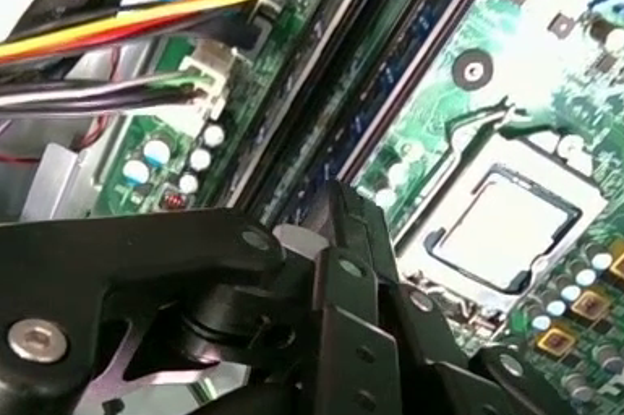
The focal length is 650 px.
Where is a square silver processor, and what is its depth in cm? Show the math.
Location: (509, 214)
Opposite edges: (448, 288), (556, 159)
Apparent size = √((556 - 448)² + (288 - 159)²) = 168 px
Real size ≈ 5.4 cm
Distance = focal length · real size / apparent size = 650 · 5.4 / 168 = 20.9 cm
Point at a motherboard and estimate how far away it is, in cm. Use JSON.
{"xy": [566, 93], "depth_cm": 18.7}
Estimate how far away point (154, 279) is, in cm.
9.4
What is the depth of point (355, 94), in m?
0.183
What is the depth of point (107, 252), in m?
0.092
